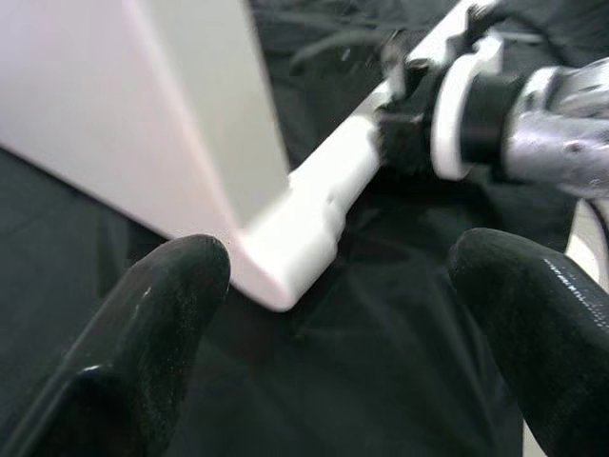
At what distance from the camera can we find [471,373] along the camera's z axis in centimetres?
18.3

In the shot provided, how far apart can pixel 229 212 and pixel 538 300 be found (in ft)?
0.427

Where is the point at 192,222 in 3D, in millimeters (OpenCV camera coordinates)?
(-58, -2, 201)

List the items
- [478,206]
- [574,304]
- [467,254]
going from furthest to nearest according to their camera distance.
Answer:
[478,206] > [467,254] > [574,304]

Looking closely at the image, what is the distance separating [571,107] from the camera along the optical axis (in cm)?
18.7

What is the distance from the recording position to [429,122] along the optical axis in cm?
21.4

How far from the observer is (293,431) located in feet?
0.563

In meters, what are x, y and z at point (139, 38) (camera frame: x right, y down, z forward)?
(-0.050, -0.057, 0.118)

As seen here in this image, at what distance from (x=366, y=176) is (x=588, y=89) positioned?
0.116 meters

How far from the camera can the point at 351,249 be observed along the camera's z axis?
246 mm

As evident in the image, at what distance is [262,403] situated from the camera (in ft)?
0.602

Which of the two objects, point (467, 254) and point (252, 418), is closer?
point (467, 254)

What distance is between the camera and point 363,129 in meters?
0.237

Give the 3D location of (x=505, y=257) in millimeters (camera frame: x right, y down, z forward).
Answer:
(40, 6, 78)

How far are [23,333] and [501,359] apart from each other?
24.8 centimetres

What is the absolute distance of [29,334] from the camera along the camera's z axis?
0.722 feet

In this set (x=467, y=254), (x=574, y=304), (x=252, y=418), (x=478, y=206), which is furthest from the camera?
(x=478, y=206)

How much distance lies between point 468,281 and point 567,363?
0.103 ft

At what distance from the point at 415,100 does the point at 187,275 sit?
0.187m

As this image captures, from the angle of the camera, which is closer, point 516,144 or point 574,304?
point 574,304

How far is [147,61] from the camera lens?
0.402 ft

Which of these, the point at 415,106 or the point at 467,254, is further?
the point at 415,106
